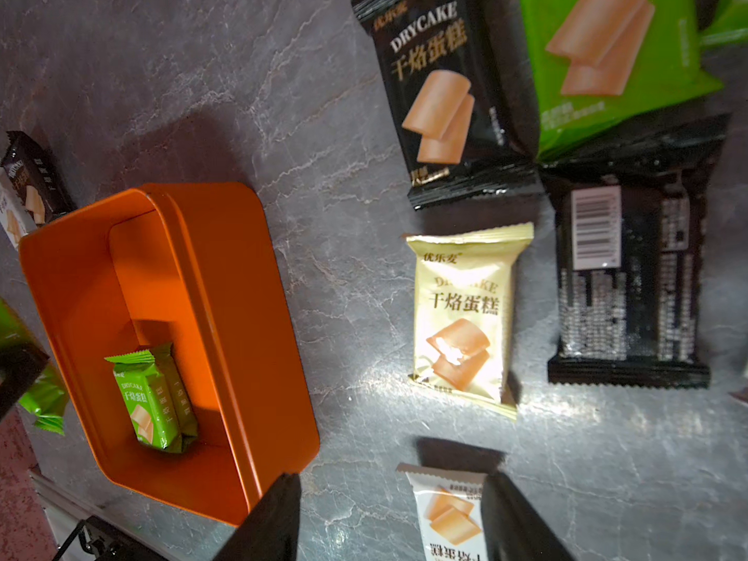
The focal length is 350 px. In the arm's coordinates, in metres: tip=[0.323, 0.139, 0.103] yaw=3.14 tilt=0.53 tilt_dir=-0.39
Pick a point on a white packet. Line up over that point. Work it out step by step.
White packet: at (450, 525)
Where the gripper would land: (469, 373)
Error right in the picture ≈ -0.005 m
Error up in the picture ≈ -0.088 m
Picture right, in the arm's axes = (cos(yaw), sin(yaw)) = (cos(3.14), sin(3.14)) = (-1.000, 0.002)
Picture up, in the arm's axes = (-sin(yaw), cos(yaw)) = (-0.002, -1.000)
Move = error right × picture right + error up × picture up = -0.005 × (-1.000, 0.002) + (-0.088) × (-0.002, -1.000) = (0.005, 0.088) m
Goal = tip + move = (0.323, 0.139) + (0.005, 0.088) = (0.328, 0.227) m
Length of the move = √(0.005² + 0.088²) = 0.088 m
Lined up before the move (within 0.02 m)? 0.088 ≥ 0.02, so no
